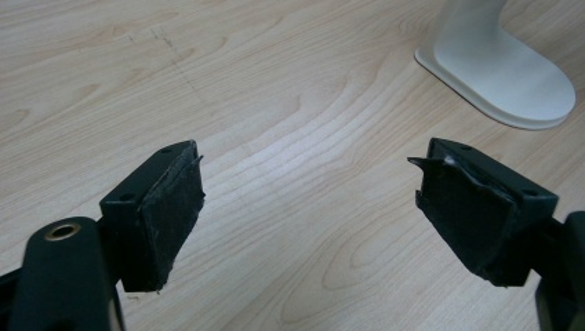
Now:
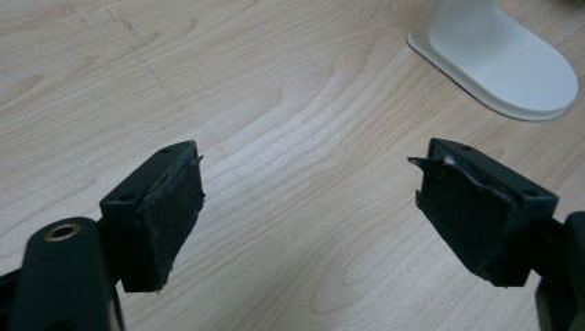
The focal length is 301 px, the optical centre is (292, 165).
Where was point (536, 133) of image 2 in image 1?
[534, 140]
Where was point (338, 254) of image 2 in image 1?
[348, 240]
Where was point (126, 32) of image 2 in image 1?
[166, 48]
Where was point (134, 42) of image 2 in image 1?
[173, 56]
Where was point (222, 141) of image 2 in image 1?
[248, 141]
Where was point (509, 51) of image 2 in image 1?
[510, 66]
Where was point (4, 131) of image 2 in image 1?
[69, 129]
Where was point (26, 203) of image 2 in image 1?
[86, 188]
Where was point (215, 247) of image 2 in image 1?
[241, 230]
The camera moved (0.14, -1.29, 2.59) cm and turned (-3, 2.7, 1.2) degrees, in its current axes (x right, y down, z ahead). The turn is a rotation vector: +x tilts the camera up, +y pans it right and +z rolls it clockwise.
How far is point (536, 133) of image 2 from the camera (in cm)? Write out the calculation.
In image 1: (534, 140)
Lens distortion: small
With the camera's turn undone = (534, 140) rotated by (3, -2.7, -1.2) degrees = (512, 120)
Parallax in x = 512 − 536 = -24 px
Pixels from centre = 512 − 292 = 220 px
Depth = (focal length × move right − pixels from centre × move ahead) / parallax = (301 × 0.14 − 220 × 2.59) / (-24) = (42.14 − 569.8) / (-24) = -527.66 / (-24) = 22.0 cm
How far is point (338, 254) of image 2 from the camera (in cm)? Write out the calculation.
In image 1: (348, 240)
Lens distortion: small
With the camera's turn undone = (348, 240) rotated by (3, -2.7, -1.2) degrees = (334, 222)
Parallax in y = 222 − 254 = -32 px
Pixels from centre = 222 − 165 = 57 px
Depth = (focal length × move down − pixels from centre × move ahead) / parallax = (301 × (-1.29) − 57 × 2.59) / (-32) = (-388.29 − 147.63) / (-32) = -535.92 / (-32) = 16.7 cm
